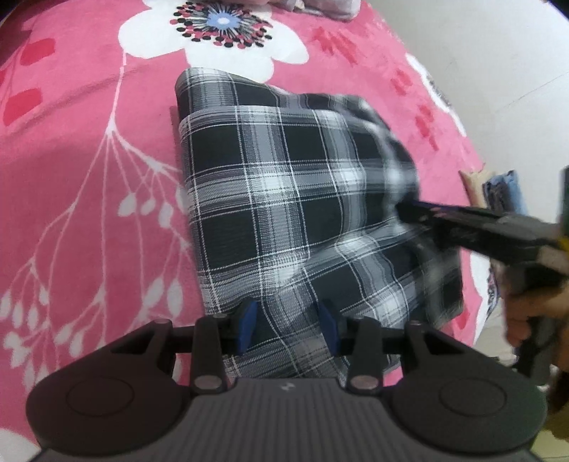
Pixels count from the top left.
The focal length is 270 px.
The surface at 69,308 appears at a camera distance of 0.114 metres.
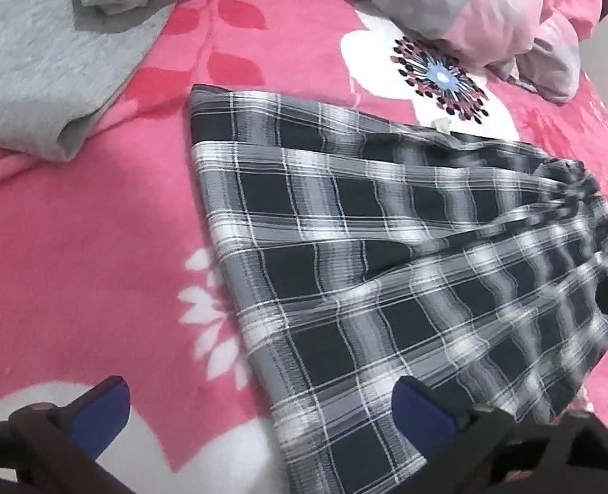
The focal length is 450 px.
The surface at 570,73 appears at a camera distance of 0.553 metres.
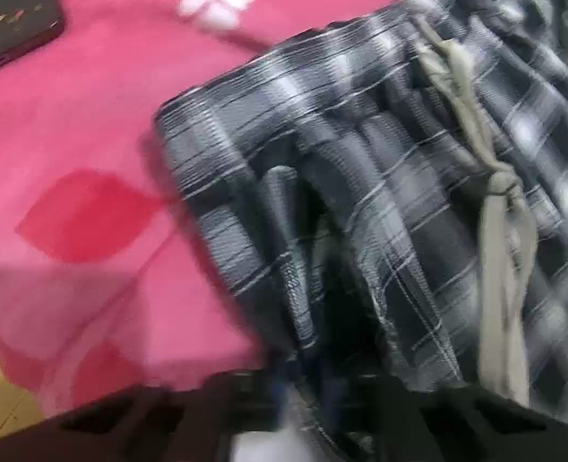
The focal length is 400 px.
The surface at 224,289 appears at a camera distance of 0.139 metres.
